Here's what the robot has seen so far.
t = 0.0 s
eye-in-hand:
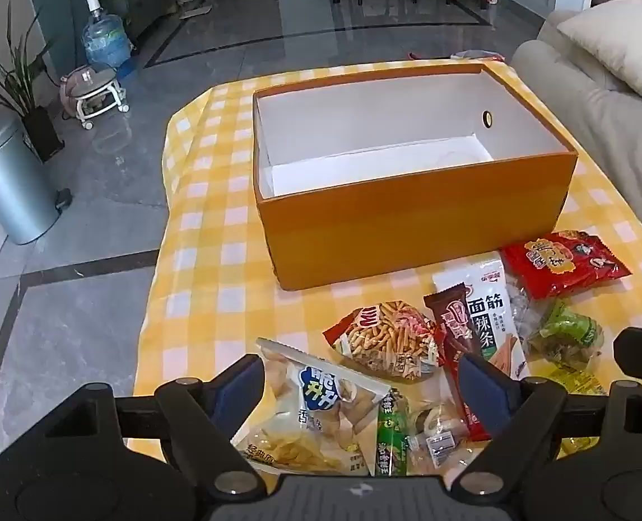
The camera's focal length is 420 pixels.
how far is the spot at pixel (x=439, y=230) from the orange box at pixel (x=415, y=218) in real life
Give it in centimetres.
About 3.1 centimeters.

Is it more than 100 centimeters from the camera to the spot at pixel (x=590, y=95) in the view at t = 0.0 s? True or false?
False.

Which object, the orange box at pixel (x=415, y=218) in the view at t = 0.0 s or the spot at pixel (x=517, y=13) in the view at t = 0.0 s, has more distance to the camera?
The spot at pixel (x=517, y=13) in the view at t = 0.0 s.

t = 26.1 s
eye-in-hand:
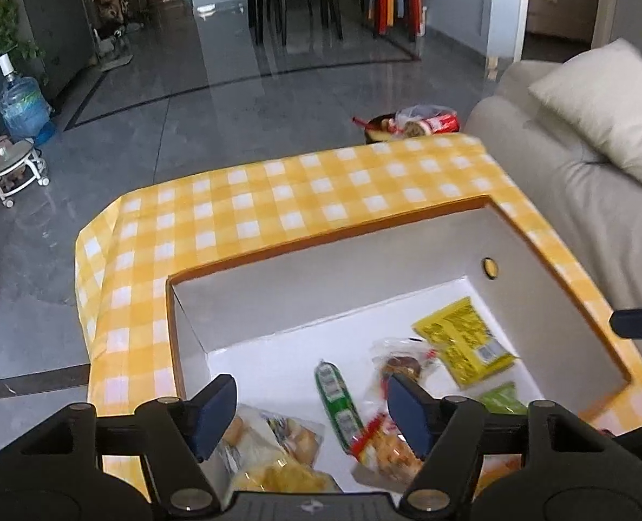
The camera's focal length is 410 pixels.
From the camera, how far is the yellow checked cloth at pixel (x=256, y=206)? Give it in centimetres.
About 53.3 centimeters.

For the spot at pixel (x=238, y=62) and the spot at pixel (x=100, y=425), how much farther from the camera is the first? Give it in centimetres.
About 216.9 centimeters.

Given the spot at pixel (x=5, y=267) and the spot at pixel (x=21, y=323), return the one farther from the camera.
The spot at pixel (x=5, y=267).

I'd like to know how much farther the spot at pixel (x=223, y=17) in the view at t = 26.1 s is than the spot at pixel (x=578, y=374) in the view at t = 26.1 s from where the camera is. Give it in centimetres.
About 311.3 centimeters.

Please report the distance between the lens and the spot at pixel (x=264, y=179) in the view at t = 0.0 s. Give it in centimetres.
About 40.6 centimeters.

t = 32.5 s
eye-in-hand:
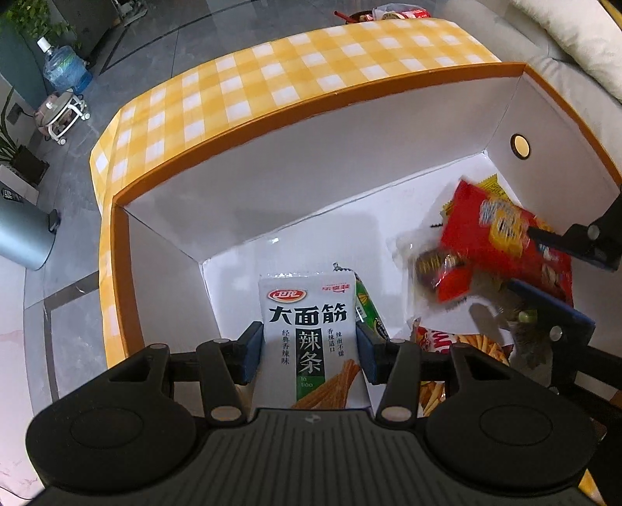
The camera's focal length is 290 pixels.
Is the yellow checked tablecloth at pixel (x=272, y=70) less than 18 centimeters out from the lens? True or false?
False.

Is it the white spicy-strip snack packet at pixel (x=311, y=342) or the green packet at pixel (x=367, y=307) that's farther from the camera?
The green packet.

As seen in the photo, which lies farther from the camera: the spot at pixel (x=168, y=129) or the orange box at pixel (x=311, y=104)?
The spot at pixel (x=168, y=129).

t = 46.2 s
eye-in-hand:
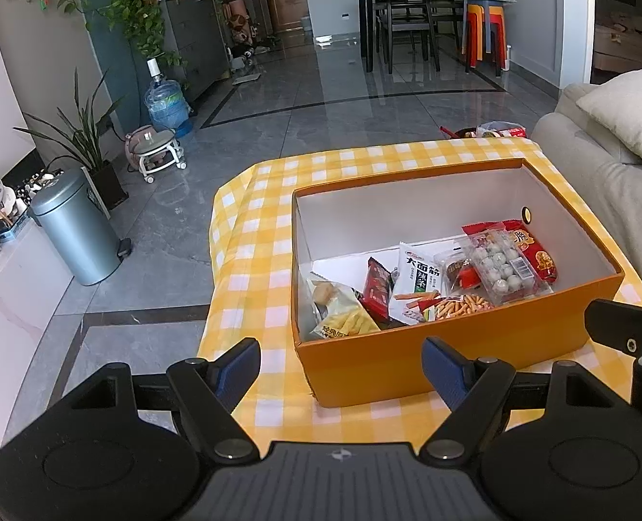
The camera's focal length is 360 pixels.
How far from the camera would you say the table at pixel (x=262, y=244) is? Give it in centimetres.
About 52.7 centimeters.

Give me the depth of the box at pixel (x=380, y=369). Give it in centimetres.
About 27.9 centimeters.

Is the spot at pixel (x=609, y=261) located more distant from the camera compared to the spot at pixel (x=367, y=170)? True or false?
False.

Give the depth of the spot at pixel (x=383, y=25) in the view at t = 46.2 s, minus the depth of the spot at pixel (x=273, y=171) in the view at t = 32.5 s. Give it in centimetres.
232.4 centimeters.

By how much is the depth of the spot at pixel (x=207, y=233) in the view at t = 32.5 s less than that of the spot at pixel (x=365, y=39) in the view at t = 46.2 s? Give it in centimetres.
254.9 centimeters.

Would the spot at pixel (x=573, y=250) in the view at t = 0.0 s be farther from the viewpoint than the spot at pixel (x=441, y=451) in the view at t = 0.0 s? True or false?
True.

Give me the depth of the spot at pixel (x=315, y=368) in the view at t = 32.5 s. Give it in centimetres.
About 13.9 centimeters.

